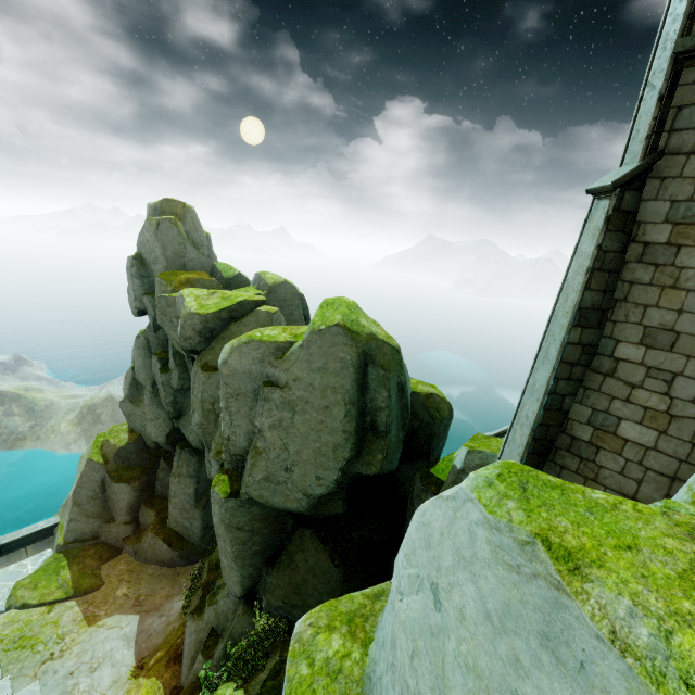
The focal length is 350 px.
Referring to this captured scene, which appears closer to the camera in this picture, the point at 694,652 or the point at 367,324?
the point at 694,652

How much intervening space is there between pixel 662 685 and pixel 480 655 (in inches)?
46.7

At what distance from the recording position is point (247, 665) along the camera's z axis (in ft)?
28.9

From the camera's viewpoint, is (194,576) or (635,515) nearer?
(635,515)

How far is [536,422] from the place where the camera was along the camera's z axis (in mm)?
7227

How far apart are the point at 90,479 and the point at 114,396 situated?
37.1 meters

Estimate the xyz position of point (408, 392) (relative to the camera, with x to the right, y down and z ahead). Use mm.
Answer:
(1763, 1295, 9984)

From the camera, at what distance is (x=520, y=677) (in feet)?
7.88

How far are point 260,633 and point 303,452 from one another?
4.82m

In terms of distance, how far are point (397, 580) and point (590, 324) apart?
585 cm

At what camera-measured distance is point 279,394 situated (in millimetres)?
8773

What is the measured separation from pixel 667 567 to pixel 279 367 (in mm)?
7624

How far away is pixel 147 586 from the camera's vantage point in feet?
61.9

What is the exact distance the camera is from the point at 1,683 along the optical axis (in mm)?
14320

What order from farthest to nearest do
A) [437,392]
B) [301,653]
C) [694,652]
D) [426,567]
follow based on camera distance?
[437,392]
[301,653]
[426,567]
[694,652]

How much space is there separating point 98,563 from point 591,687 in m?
25.8

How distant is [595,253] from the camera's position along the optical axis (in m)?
6.35

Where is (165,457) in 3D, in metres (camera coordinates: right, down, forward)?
(-11.51, 6.97, 21.98)

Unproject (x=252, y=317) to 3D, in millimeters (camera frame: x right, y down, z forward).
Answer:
(-3600, -1131, 13164)

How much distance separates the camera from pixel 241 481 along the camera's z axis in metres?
9.68

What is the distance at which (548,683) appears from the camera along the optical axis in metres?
2.26

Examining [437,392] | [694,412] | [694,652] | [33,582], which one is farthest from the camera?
[33,582]

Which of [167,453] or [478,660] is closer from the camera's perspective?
[478,660]
